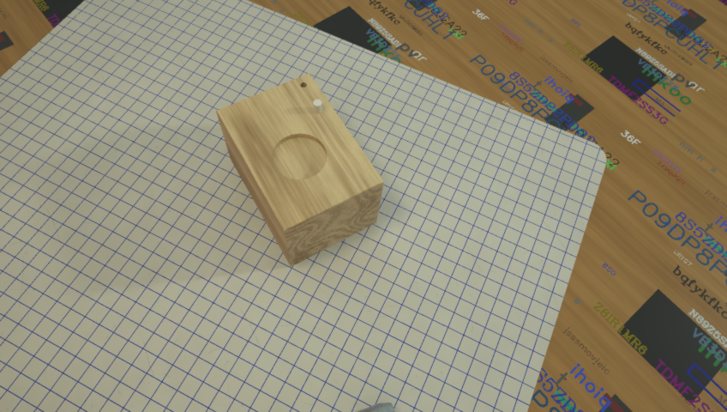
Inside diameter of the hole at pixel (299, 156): 35mm
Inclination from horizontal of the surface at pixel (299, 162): 0 deg
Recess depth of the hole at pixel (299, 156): 5mm
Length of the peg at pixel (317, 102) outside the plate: 8mm
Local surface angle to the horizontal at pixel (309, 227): 90 deg
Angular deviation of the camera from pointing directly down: 28 deg
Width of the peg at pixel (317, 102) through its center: 6mm
